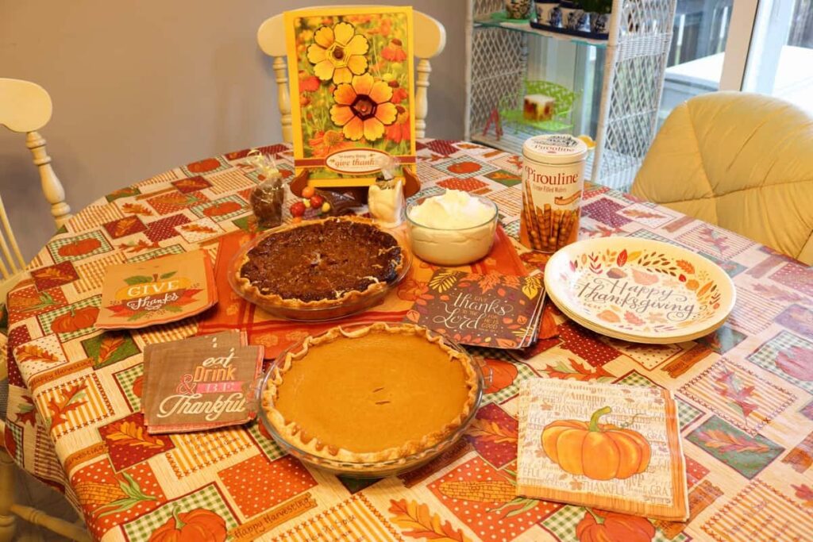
Operator: Find the true width of the greeting card with flowers.
Robot: 0.193 meters.
Operator: Which is of larger size, the glass pie dish at (361, 427) or the greeting card with flowers?
Robot: The greeting card with flowers.
Operator: What is the length of the paper plate at (639, 290) at its widest or tallest, whichever is longer?
Robot: 0.255 meters.
Operator: Actual length of the pie crust at (340, 413), please.
Robot: 0.242 meters.
Operator: What's the length of the vector from the pumpkin pie at (371, 394) to the glass pie dish at (361, 427)?
Robot: 0.055 meters.
Operator: What is the maximum extent of the pumpkin pie at (371, 394)?
Robot: 0.248 meters.
Operator: distance camera the pumpkin pie at (371, 394)
Robot: 1.112 meters.
Operator: Could you estimate how far the paper plate at (639, 290) is from the camera?
Robot: 1.311 meters.
